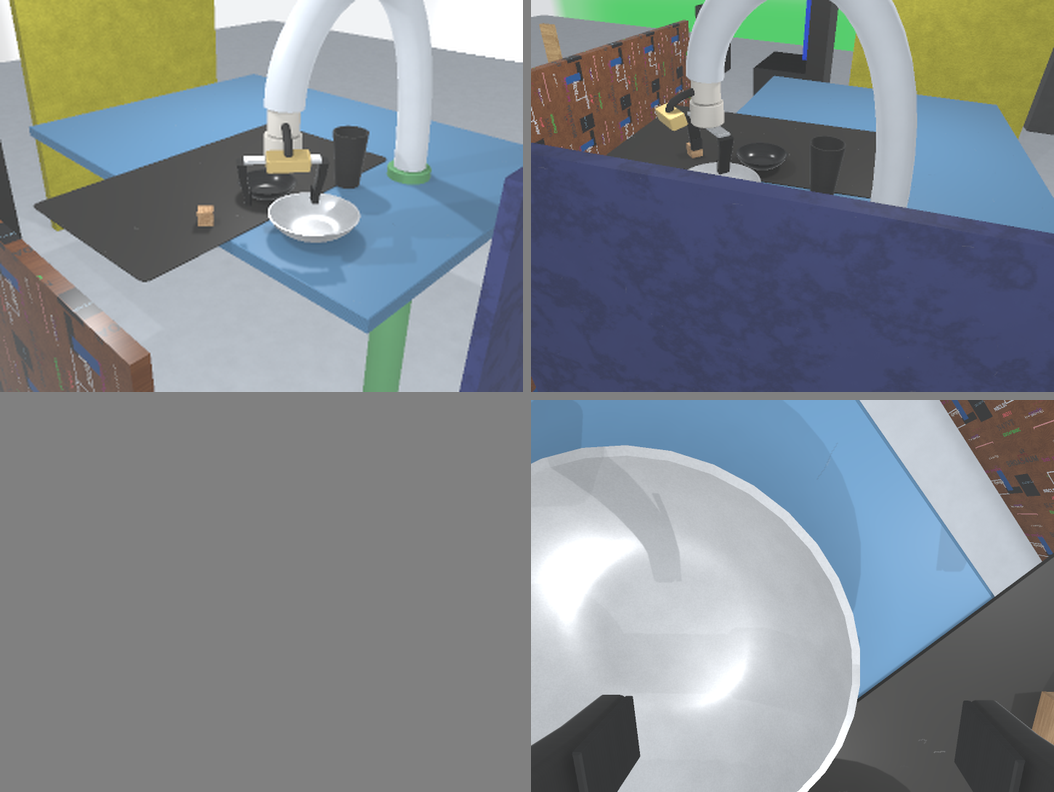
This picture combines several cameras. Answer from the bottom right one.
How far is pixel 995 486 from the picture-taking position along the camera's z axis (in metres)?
0.75

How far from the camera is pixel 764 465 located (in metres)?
0.14

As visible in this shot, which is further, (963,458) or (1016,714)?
(963,458)

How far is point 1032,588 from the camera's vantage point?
0.15m

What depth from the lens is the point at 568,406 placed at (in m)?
0.13

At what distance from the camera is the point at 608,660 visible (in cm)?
15.5

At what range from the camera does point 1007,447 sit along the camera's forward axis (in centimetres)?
63.1

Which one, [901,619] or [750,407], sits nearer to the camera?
[750,407]

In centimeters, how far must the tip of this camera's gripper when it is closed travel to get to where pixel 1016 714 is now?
12.3

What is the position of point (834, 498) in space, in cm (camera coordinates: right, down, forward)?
(1.8, -4.1, 13.9)

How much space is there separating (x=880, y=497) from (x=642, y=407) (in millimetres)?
103

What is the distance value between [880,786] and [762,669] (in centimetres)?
9.1

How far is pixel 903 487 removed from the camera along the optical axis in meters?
0.14

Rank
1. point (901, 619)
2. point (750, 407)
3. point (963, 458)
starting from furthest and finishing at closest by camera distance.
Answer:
1. point (963, 458)
2. point (901, 619)
3. point (750, 407)

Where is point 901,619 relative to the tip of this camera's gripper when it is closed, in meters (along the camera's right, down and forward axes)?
(0.049, -0.032, 0.047)

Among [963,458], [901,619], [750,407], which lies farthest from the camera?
[963,458]

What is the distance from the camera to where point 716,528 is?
130 millimetres

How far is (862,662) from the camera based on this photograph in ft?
0.52

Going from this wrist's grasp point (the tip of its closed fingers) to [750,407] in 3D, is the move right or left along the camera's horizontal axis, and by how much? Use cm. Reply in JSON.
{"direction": "left", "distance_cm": 1.8}

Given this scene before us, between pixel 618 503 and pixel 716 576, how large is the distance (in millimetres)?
46

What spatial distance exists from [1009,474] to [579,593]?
2.648 feet

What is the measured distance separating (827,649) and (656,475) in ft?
0.29

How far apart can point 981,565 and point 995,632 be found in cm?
75.9

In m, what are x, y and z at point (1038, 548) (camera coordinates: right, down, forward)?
(0.582, -0.113, 0.779)

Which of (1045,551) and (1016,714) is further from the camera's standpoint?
(1045,551)

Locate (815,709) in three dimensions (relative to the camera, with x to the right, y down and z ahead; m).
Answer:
(0.010, 0.048, 0.139)
